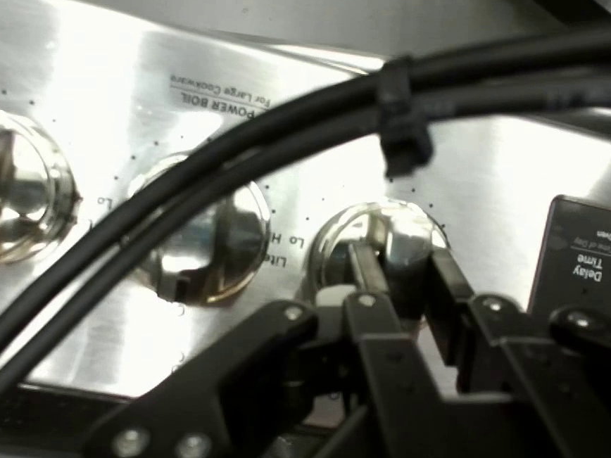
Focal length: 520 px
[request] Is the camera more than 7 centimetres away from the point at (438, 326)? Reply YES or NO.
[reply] YES.
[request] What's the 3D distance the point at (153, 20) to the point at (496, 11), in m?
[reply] 1.047 metres.
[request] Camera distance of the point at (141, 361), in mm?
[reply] 190 millimetres.
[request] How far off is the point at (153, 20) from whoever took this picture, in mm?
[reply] 181 millimetres.
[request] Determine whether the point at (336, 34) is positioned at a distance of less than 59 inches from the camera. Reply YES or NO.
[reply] YES.
